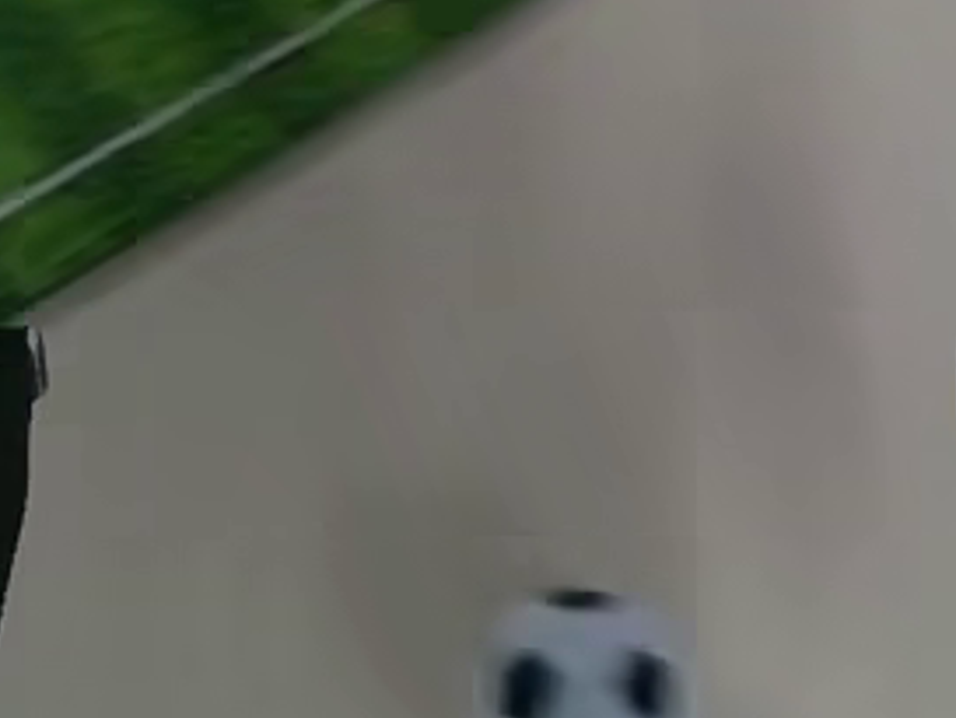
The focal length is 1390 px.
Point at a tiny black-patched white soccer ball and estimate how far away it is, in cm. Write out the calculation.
Pixel: (586, 709)
Edge pixels: (478, 705), (695, 705)
Size in the image = 695 - 478 = 217 px
True size ≈ 2.2 cm
Depth = focal length * true size / size in the image = 1390 * 2.2 / 217 = 14.1 cm
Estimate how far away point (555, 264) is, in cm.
16.8
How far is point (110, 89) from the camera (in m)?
0.178
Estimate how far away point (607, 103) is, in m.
0.181
